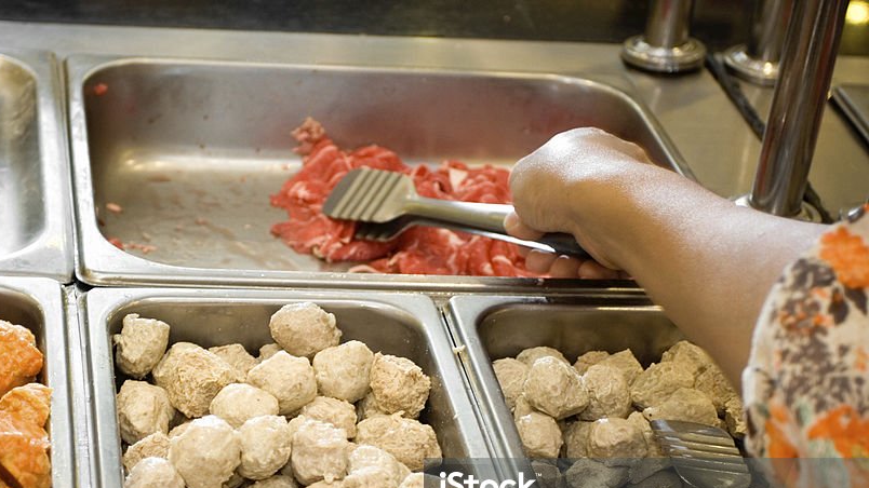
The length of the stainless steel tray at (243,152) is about 0.48 metres.
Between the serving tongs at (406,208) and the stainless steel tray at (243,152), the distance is 0.22 metres.
